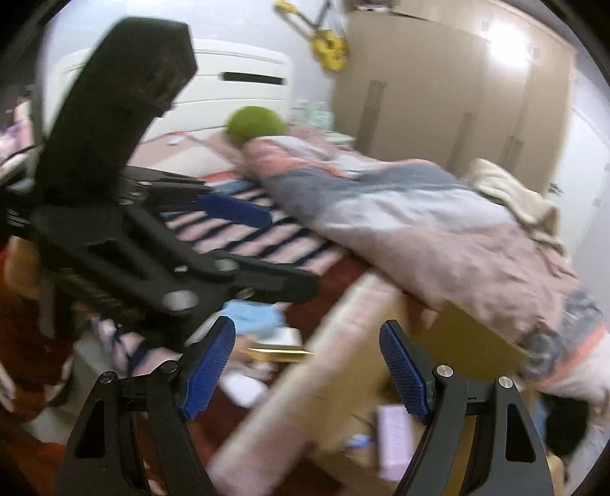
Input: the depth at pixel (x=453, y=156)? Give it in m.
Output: around 1.502 metres
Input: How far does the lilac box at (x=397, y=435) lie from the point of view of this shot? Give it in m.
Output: around 0.207 metres
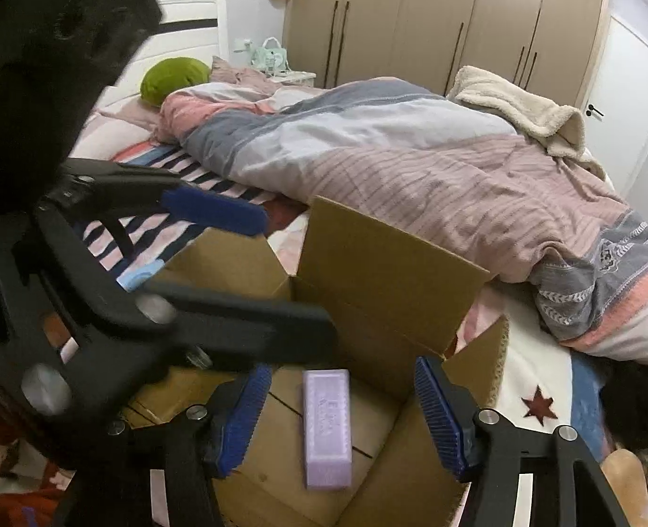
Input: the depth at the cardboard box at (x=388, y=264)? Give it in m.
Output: around 0.185 metres
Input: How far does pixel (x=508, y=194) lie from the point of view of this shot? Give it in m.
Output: around 0.345 metres
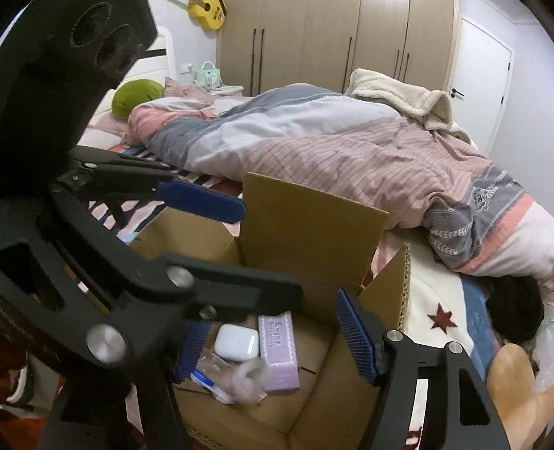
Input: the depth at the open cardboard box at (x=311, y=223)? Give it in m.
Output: around 0.191 metres
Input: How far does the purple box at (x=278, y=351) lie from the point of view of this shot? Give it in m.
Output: around 0.209 metres
